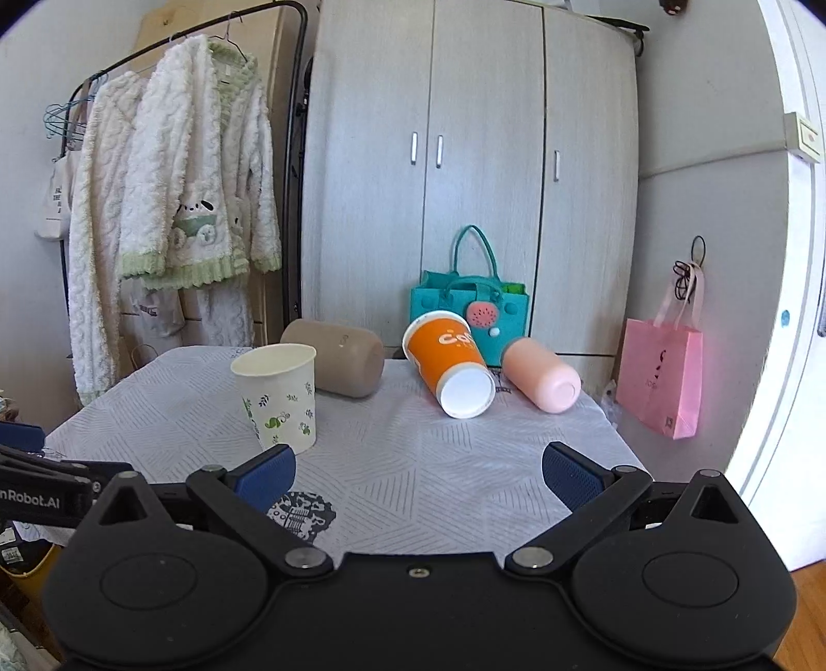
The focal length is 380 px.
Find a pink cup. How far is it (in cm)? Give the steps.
Location: (531, 366)
Edges: (523, 393), (557, 356)
Apparent size = √((557 − 523)² + (393 − 356)²) = 50 px
True size ≈ 5.6 cm
Distance = focal length × true size / apparent size = 380 × 5.6 / 50 = 42.6 cm
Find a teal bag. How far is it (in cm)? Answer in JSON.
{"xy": [494, 306], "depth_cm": 90.1}
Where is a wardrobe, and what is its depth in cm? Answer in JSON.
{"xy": [494, 115], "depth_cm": 93.6}
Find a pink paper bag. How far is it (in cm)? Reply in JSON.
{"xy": [661, 366], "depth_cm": 84.5}
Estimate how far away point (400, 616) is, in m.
0.043
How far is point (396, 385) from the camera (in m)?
0.450
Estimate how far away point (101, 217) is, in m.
0.678
